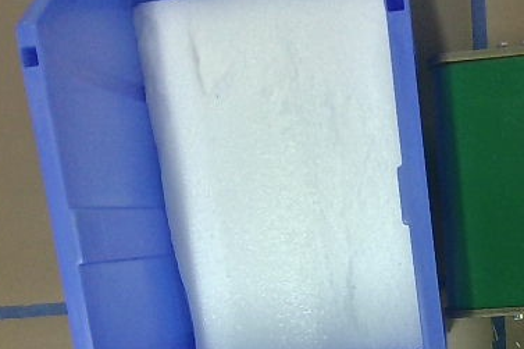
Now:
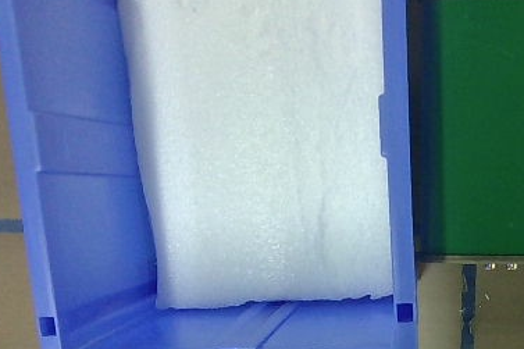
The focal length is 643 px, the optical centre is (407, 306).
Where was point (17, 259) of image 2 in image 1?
[62, 340]
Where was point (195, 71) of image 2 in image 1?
[221, 152]
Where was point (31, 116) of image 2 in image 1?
[71, 211]
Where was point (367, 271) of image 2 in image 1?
[397, 329]
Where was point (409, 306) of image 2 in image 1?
out of view
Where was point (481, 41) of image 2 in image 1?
[492, 101]
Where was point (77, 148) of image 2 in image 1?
[115, 235]
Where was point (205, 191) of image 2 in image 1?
[236, 264]
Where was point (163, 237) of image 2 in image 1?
[199, 310]
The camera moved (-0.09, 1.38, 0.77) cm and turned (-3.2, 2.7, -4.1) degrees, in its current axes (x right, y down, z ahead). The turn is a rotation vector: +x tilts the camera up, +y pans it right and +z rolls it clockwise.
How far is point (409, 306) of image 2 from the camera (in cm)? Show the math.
Same point in image 1: out of view, so can't triangulate
Depth: about 33.5 cm
